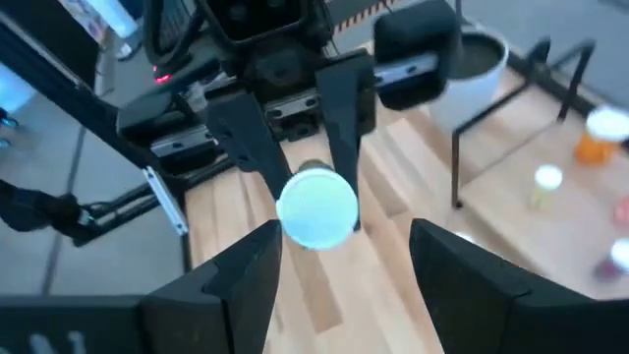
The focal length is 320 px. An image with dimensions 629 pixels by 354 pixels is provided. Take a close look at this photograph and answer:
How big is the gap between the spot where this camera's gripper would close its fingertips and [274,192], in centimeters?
6.3

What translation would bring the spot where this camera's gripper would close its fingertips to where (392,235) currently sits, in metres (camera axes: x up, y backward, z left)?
(-0.073, -0.404, -0.110)

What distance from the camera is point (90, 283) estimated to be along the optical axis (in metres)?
1.639

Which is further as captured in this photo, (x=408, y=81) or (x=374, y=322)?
(x=374, y=322)

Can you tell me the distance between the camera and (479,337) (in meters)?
0.068

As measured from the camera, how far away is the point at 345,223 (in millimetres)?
108

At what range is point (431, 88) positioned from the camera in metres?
0.202

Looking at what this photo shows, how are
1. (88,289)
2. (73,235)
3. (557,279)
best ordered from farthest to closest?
(88,289) → (73,235) → (557,279)

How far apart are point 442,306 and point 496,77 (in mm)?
501

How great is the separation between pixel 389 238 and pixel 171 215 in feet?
1.435

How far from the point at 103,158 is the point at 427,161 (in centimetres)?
238.8

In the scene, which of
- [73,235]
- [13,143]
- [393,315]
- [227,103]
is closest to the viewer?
[227,103]

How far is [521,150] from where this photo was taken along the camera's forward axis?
0.472 metres

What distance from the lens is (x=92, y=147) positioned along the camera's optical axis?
2.382m

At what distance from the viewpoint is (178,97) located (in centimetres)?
17.2

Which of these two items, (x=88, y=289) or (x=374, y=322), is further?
(x=88, y=289)

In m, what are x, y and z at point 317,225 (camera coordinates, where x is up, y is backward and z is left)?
(-0.016, -0.108, 0.000)

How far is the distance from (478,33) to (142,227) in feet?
5.938

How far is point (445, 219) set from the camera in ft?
1.635

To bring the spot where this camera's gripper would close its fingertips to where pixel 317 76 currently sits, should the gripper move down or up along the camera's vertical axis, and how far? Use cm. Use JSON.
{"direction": "up", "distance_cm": 6.9}

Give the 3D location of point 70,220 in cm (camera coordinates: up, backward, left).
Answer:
(-9.0, -67.9, 53.1)

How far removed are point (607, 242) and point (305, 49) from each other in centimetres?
42.8

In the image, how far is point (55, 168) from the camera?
239.5 centimetres

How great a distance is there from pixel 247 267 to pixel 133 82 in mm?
1141

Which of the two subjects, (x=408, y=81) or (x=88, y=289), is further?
(x=88, y=289)

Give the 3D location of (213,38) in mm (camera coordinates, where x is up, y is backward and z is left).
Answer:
(73, -166, 54)

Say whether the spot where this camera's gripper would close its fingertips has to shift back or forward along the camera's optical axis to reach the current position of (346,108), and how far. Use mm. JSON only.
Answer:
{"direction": "forward", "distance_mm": 52}
